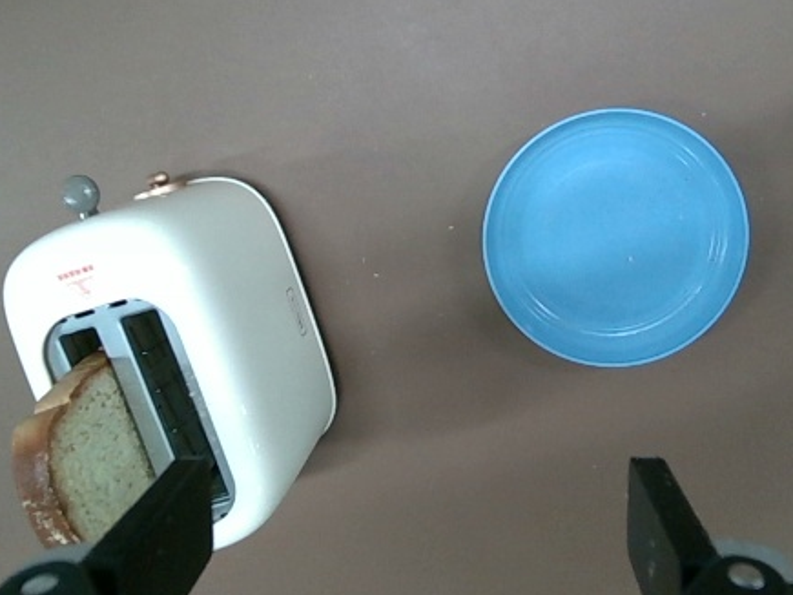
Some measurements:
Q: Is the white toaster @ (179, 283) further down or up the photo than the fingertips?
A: up
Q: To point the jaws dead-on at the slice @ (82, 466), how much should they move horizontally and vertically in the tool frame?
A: left: 202 millimetres, down: 101 millimetres
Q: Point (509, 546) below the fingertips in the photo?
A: yes
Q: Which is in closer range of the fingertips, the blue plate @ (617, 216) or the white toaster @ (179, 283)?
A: the white toaster
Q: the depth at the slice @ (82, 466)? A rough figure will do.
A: approximately 387 millimetres
